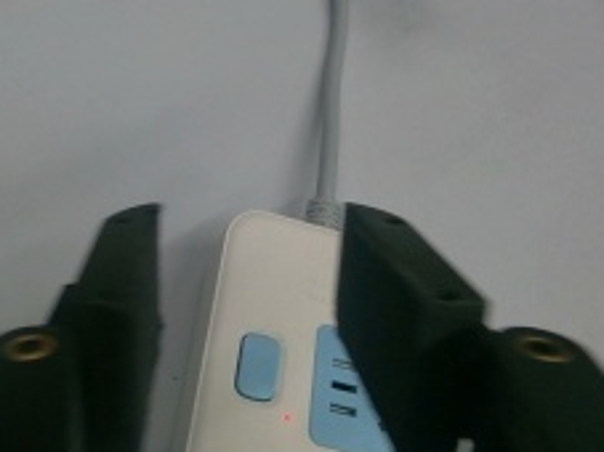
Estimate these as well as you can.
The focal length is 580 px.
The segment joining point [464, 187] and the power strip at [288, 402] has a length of 14.1 cm.
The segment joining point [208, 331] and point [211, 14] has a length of 15.9 cm.
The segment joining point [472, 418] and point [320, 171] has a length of 16.5 cm.
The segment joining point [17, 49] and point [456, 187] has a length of 19.1 cm.
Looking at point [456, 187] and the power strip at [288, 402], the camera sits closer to the power strip at [288, 402].
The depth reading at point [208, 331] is 16.1 cm.
